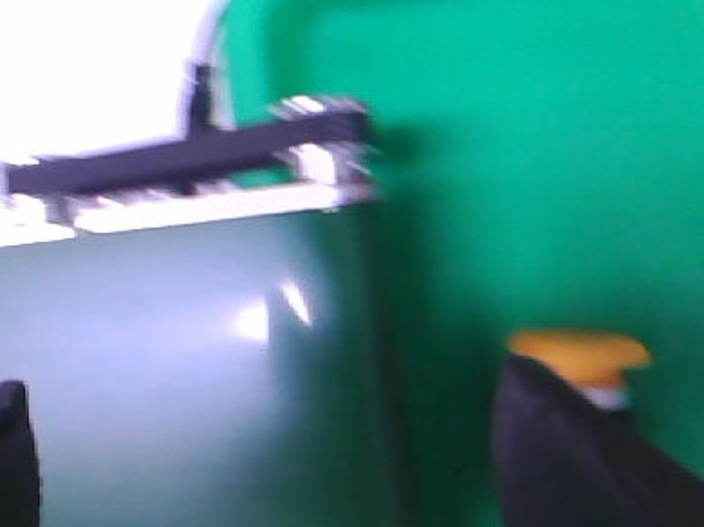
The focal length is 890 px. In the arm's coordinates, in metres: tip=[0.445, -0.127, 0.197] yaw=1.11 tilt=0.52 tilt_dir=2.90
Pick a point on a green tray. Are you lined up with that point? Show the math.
Green tray: at (591, 55)
Where the gripper would land: (326, 384)
Error right in the image ≈ 0.082 m
Error up in the image ≈ 0.098 m
Image right, in the arm's axes = (cos(yaw), sin(yaw)) = (cos(1.11), sin(1.11)) = (0.445, 0.896)
Image up, in the arm's axes = (-sin(yaw), cos(yaw)) = (-0.896, 0.445)
Move = error right × image right + error up × image up = 0.082 × (0.445, 0.896) + 0.098 × (-0.896, 0.445) = (-0.051, 0.117) m
Goal = tip + move = (0.445, -0.127) + (-0.051, 0.117) = (0.394, -0.010) m
Distance to move = √((-0.051)² + 0.117²) = 0.128 m
Lined up (within 0.02 m)? 0.128 ≥ 0.02, so no
